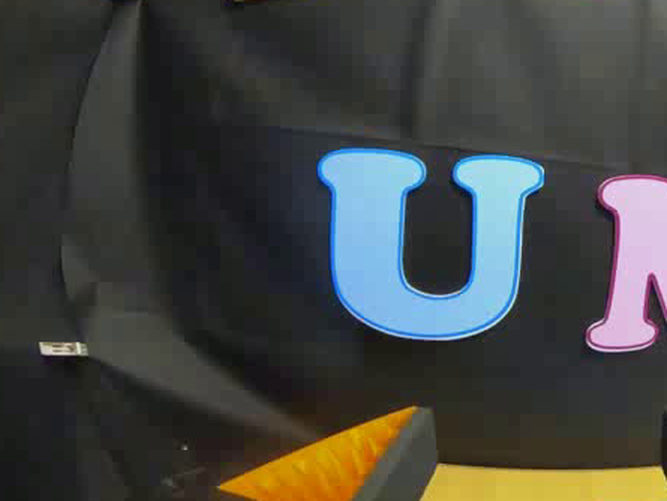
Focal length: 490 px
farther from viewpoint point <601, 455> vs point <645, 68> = Point <601, 455>.
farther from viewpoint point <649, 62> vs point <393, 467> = Point <649, 62>.
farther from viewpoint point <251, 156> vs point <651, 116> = Point <251, 156>.
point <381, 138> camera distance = 71.0 centimetres.
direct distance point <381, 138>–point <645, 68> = 43.8 centimetres.
